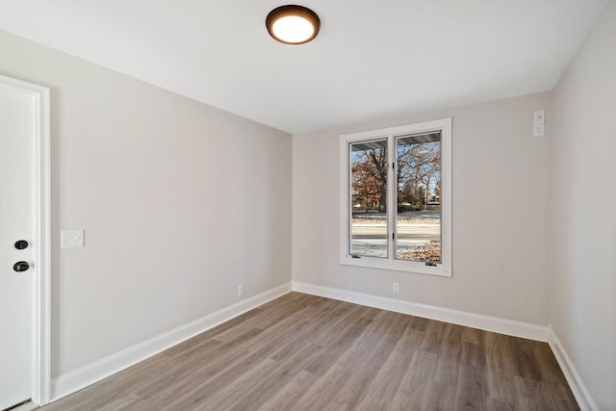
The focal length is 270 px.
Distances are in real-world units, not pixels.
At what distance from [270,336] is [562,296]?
2.70 metres

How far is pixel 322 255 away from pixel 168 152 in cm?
248

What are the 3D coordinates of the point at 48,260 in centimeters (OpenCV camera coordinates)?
(-180, 38, 189)

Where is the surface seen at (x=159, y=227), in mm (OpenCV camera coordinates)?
(-1416, 211, 2594)

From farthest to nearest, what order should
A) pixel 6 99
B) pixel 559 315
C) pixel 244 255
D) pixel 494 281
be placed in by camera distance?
pixel 244 255 > pixel 494 281 > pixel 559 315 > pixel 6 99

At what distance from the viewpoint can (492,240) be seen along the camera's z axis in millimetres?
2957

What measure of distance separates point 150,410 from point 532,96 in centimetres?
426

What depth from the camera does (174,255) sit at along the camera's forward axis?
2730mm

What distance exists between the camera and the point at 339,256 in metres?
3.96

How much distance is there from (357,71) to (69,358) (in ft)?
10.4

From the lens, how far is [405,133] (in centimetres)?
345

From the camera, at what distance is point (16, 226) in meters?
1.83

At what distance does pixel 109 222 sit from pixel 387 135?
3.18 m

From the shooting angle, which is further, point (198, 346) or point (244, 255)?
point (244, 255)

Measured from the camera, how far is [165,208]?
2.63 meters

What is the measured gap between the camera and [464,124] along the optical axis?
122 inches

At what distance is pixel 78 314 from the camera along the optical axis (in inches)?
81.6

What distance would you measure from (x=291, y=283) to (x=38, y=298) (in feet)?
9.82

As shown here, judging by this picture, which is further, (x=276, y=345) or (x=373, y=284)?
(x=373, y=284)

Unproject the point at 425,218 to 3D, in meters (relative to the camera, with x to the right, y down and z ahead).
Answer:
(1.46, 0.15, 3.37)

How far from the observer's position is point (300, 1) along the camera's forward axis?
1.52 metres

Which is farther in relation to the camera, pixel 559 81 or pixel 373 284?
pixel 373 284

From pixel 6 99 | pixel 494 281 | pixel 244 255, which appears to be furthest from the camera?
pixel 244 255
